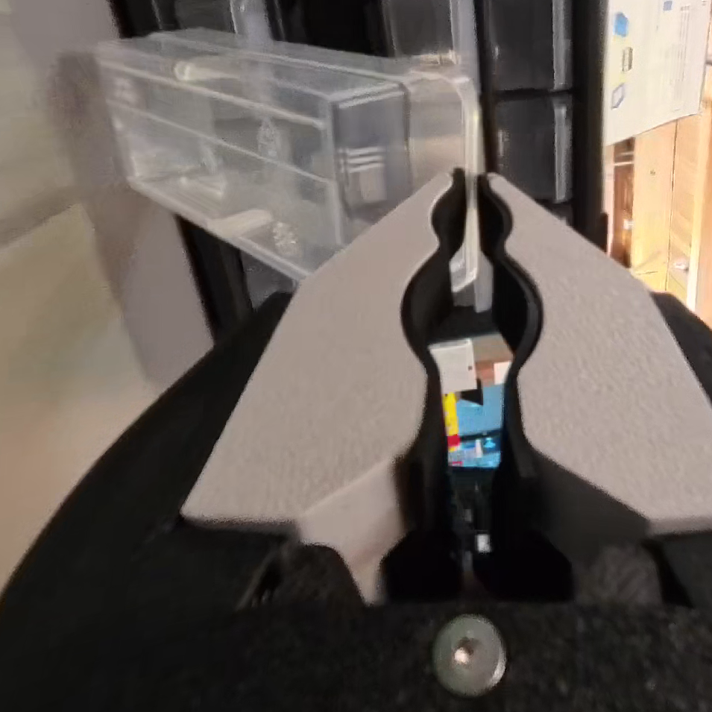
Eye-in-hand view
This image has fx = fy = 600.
Question: From the camera, how far is the surface at (242, 396)?
1) 54 mm
2) 85 mm
3) 135 mm
Answer: 2

Question: From the camera, how far is the surface at (307, 312)?
1) 95 mm
2) 136 mm
Answer: 1

Question: From the camera's point of view, is the surface at (62, 246) more than 97 mm away?
1) No
2) Yes
Answer: 2

Question: What is the depth value of the surface at (292, 647)?
1) 26 mm
2) 58 mm
3) 6 mm
4) 12 mm
Answer: 2

Question: If you measured straight from the surface at (62, 246) to the surface at (242, 396) with a ruler, what would you get?
1) 152 mm
2) 33 mm
3) 54 mm
4) 91 mm
Answer: 1

Question: What's the spatial distance between the surface at (338, 189) and the surface at (292, 647)?
1) 60 mm
2) 100 mm
Answer: 2

